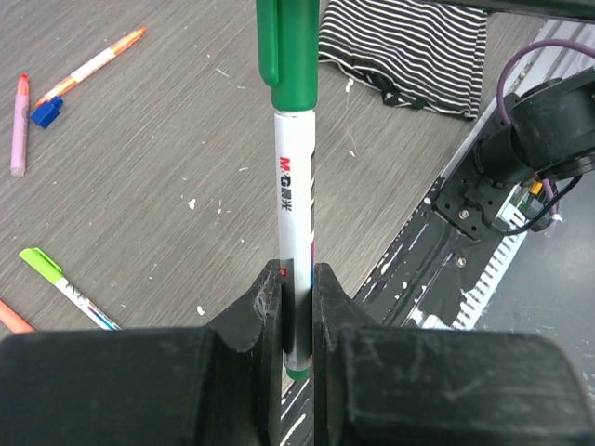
**Question:** The green cap at pixel (287, 46) to the green pen at pixel (295, 214), how far (inches)?
**Answer:** Around 1.6 inches.

**Question:** So how far away from us is the green pen at pixel (295, 214) in this picture (inches)?
**Answer:** Its depth is about 4.0 inches.

**Question:** Which is at a greater distance from the camera, the green cap at pixel (287, 46) or the spot at (352, 27)?
**Answer:** the spot at (352, 27)

**Question:** Depth to the spot at (542, 190), please. Report lengths in inches.
**Answer:** 18.1 inches from the camera.

